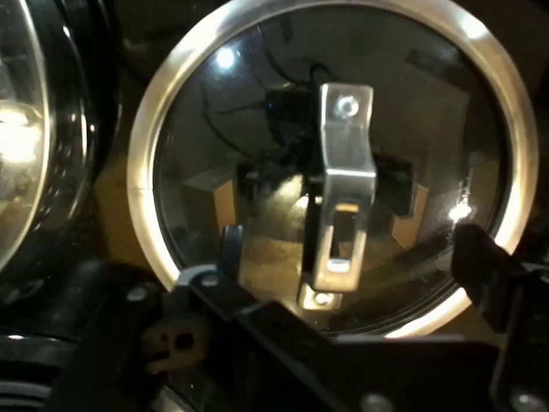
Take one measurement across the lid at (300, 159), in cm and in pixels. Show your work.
Real span ≈ 17.4 cm
Endpoints: (130, 154), (535, 166)
Span in the image = √((535 - 130)² + (166 - 154)²) = 405 px
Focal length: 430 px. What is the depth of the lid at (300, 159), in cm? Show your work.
Depth = focal length · real span / span in the image = 430 · 17.4 / 405 = 18.5 cm
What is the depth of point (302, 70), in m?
0.174
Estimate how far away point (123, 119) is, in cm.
21.2
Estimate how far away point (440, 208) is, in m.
0.198
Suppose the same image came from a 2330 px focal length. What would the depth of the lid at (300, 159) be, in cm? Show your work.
Depth = focal length · real span / span in the image = 2330 · 17.4 / 405 = 100.1 cm
